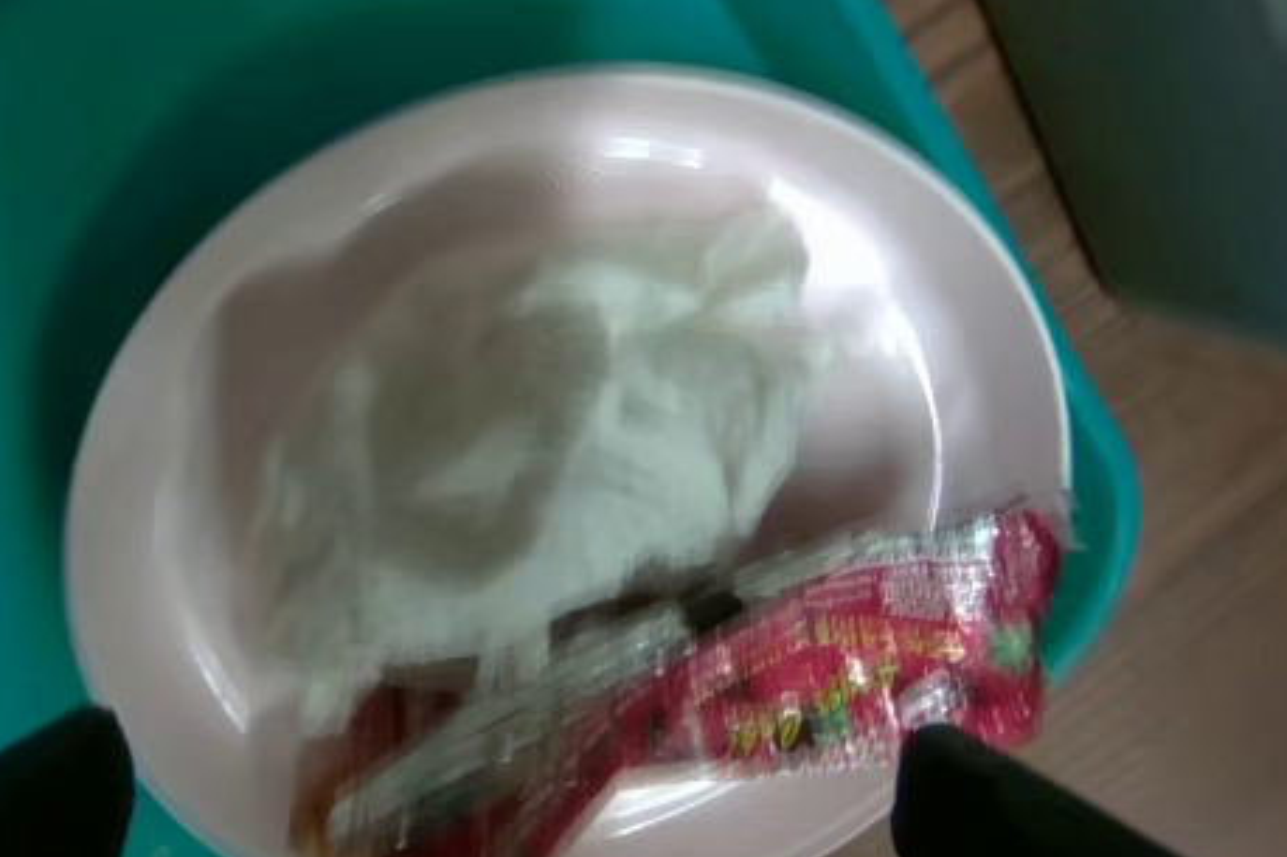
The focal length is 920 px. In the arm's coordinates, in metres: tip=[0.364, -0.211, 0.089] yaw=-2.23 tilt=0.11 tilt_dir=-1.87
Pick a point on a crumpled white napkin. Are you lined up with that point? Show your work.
Crumpled white napkin: at (543, 459)
Spot straight below the gripper: (483, 552)
Error right in the image ≈ 0.009 m
Error up in the image ≈ 0.012 m
Image right, in the arm's axes = (cos(yaw), sin(yaw)) = (cos(-2.23), sin(-2.23)) = (-0.612, -0.790)
Image up, in the arm's axes = (-sin(yaw), cos(yaw)) = (0.790, -0.612)
Move = error right × image right + error up × image up = 0.009 × (-0.612, -0.790) + 0.012 × (0.790, -0.612) = (0.004, -0.014) m
Target = tip + move = (0.364, -0.211) + (0.004, -0.014) = (0.368, -0.225) m
Length of the move = √(0.004² + (-0.014)²) = 0.015 m
Lined up (within 0.02 m)? 0.015 < 0.02, so yes
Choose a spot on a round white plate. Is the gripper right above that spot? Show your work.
Round white plate: at (178, 599)
Spot straight below the gripper: (483, 552)
Error right in the image ≈ -0.055 m
Error up in the image ≈ -0.029 m
Image right, in the arm's axes = (cos(yaw), sin(yaw)) = (cos(-2.23), sin(-2.23)) = (-0.612, -0.790)
Image up, in the arm's axes = (-sin(yaw), cos(yaw)) = (0.790, -0.612)
Move = error right × image right + error up × image up = -0.055 × (-0.612, -0.790) + (-0.029) × (0.790, -0.612) = (0.011, 0.061) m
Target = tip + move = (0.364, -0.211) + (0.011, 0.061) = (0.375, -0.150) m
Length of the move = √(0.011² + 0.061²) = 0.062 m
Lined up (within 0.02 m)? 0.062 ≥ 0.02, so no
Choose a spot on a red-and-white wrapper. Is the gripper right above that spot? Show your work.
Red-and-white wrapper: at (740, 698)
Spot straight below the gripper: (483, 552)
Error right in the image ≈ 0.051 m
Error up in the image ≈ -0.048 m
Image right, in the arm's axes = (cos(yaw), sin(yaw)) = (cos(-2.23), sin(-2.23)) = (-0.612, -0.790)
Image up, in the arm's axes = (-sin(yaw), cos(yaw)) = (0.790, -0.612)
Move = error right × image right + error up × image up = 0.051 × (-0.612, -0.790) + (-0.048) × (0.790, -0.612) = (-0.069, -0.011) m
Target = tip + move = (0.364, -0.211) + (-0.069, -0.011) = (0.295, -0.222) m
Length of the move = √((-0.069)² + (-0.011)²) = 0.070 m
Lined up (within 0.02 m)? 0.070 ≥ 0.02, so no
